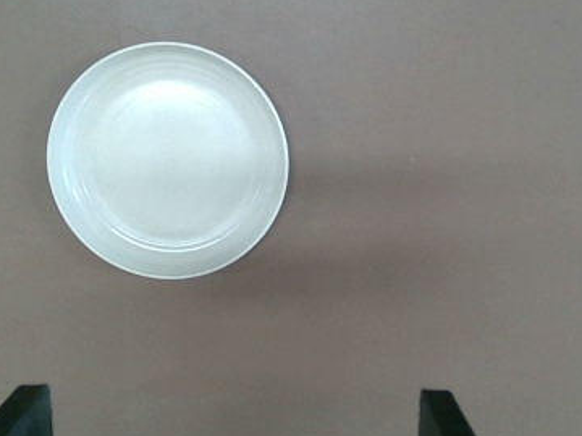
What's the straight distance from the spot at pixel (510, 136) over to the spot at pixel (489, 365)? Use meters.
0.216 metres.
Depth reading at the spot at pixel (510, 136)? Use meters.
0.544 metres.
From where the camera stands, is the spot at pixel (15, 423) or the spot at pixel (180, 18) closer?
The spot at pixel (15, 423).
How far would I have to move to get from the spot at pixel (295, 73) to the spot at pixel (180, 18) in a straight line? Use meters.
0.106 metres.
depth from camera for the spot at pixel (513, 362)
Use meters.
0.597 metres.
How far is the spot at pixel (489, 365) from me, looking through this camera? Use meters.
0.597 metres.
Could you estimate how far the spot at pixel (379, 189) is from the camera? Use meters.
0.551 metres.
